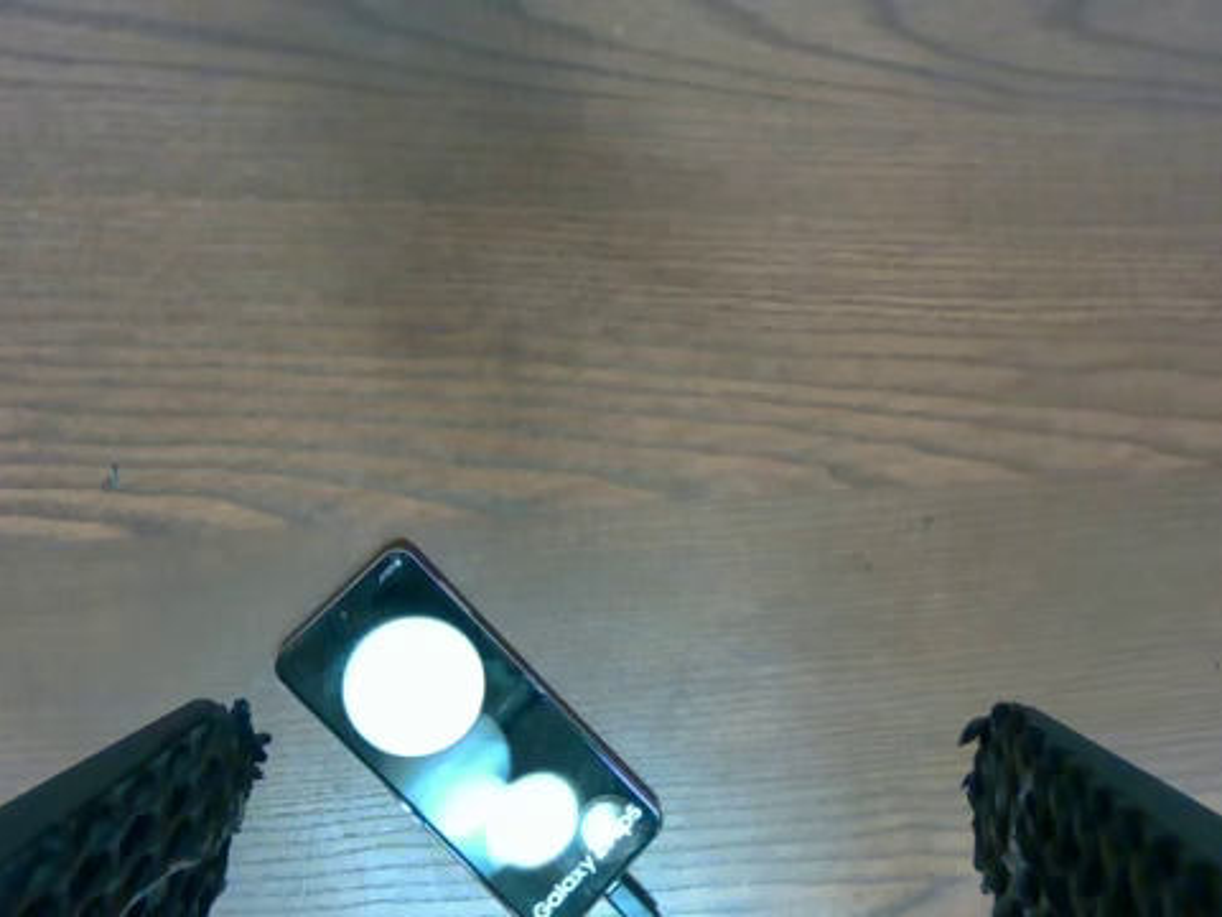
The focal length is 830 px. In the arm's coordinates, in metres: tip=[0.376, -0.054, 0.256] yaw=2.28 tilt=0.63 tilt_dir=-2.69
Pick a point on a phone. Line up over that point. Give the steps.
Phone: pixel (395, 663)
Going straight down, the gripper lands at: (496, 632)
Error right in the picture: about -0.040 m
Error up in the picture: about -0.013 m
Picture right, in the arm's axes = (cos(yaw), sin(yaw)) = (cos(2.28), sin(2.28)) = (-0.651, 0.759)
Picture up, in the arm's axes = (-sin(yaw), cos(yaw)) = (-0.759, -0.651)
Move = error right * picture right + error up * picture up = -0.040 * (-0.651, 0.759) + (-0.013) * (-0.759, -0.651) = (0.036, -0.022) m
New position = tip + move = (0.376, -0.054) + (0.036, -0.022) = (0.412, -0.076) m
Length of the move = sqrt(0.036^2 + (-0.022)^2) = 0.042 m
Lined up already (within 0.02 m)? 0.042 >= 0.02, so no
